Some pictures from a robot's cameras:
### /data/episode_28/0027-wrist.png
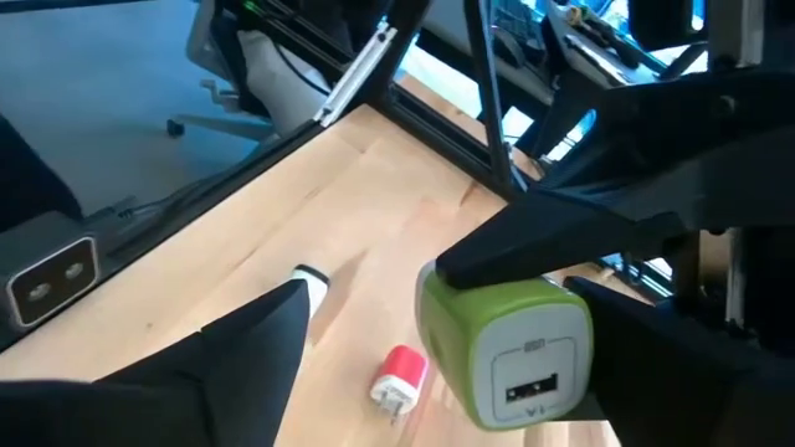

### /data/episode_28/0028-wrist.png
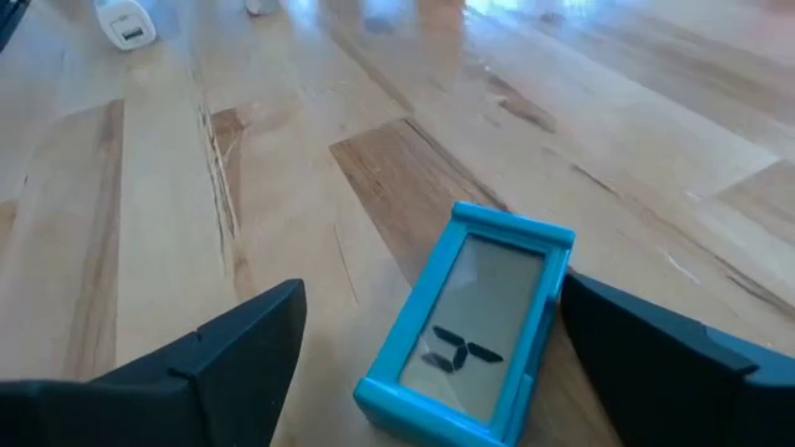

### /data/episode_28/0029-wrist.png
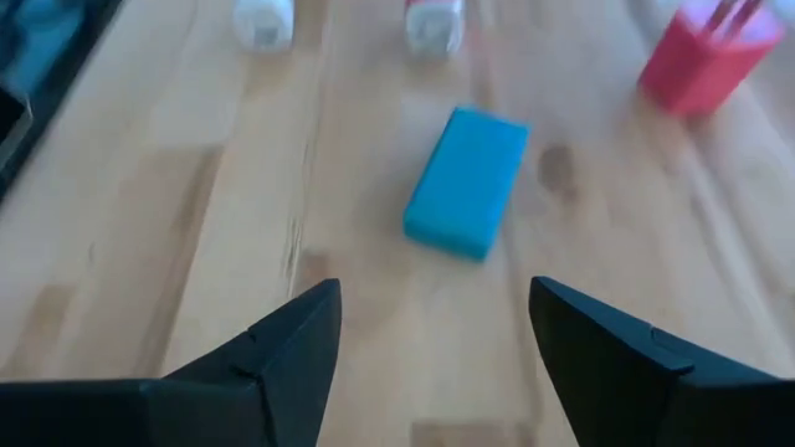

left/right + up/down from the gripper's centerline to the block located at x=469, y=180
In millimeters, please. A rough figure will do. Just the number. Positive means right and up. [14, 16]
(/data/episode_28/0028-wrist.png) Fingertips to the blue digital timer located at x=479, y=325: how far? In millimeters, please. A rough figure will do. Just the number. 18
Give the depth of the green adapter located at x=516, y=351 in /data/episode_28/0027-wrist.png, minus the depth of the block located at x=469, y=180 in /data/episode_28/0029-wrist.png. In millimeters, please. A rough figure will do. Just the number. -78
